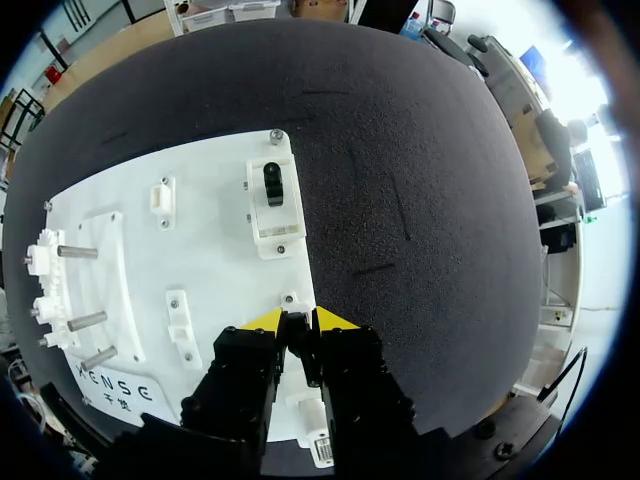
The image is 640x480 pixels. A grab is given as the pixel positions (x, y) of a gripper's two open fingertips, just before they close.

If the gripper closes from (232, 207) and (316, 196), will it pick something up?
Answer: Yes

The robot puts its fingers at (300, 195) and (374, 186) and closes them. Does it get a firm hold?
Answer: No

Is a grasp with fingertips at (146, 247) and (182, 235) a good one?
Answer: No

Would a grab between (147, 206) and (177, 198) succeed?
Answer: Yes

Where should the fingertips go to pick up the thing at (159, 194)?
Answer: [[145, 205], [180, 196]]

